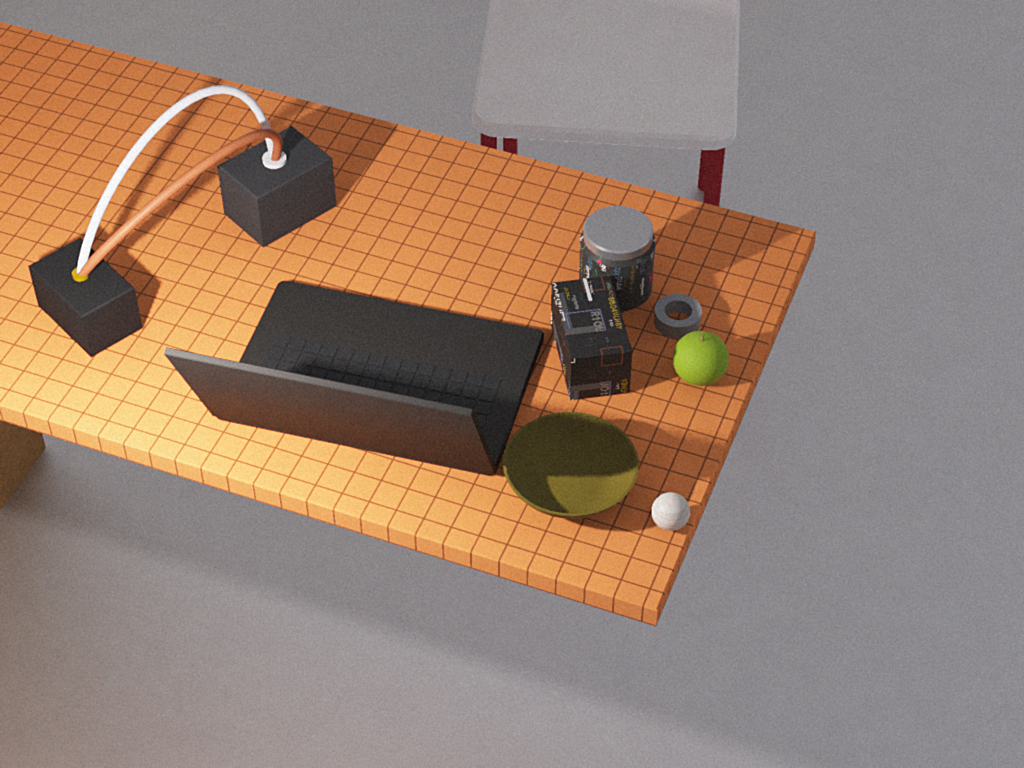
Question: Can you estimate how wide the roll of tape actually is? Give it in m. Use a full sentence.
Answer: The breadth of the roll of tape is about 0.05 m.

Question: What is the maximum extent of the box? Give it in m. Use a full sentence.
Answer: The overall length of the box works out to 0.14 m.

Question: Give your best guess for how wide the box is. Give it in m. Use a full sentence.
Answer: The box measures 0.08 m across.

